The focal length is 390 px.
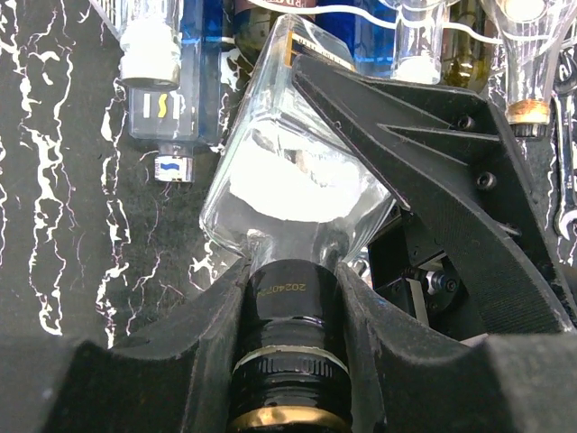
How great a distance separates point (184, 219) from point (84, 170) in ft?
0.34

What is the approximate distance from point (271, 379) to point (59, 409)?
0.203ft

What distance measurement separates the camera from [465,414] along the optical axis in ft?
0.13

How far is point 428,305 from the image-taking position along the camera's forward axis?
172 mm

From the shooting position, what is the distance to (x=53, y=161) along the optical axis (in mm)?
368

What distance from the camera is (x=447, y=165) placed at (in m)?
0.14

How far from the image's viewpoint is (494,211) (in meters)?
0.14

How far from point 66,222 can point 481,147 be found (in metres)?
0.37

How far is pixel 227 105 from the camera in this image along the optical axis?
1.293ft

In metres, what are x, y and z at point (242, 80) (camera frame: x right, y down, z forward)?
(-0.046, -0.137, 0.395)

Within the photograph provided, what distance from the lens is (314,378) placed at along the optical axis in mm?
91

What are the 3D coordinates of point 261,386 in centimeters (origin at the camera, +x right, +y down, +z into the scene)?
(-0.6, 4.0, 9.0)

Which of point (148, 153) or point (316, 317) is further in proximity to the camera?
point (148, 153)

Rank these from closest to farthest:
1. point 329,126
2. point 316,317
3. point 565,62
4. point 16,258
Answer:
point 316,317 < point 329,126 < point 16,258 < point 565,62

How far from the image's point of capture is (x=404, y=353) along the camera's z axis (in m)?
0.06

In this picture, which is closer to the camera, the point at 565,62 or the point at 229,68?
the point at 229,68

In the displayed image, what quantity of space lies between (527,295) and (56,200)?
39.1 cm

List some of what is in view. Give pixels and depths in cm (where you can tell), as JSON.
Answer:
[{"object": "wrench", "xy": [569, 216], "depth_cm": 48.9}, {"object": "wine rack", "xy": [348, 11]}]
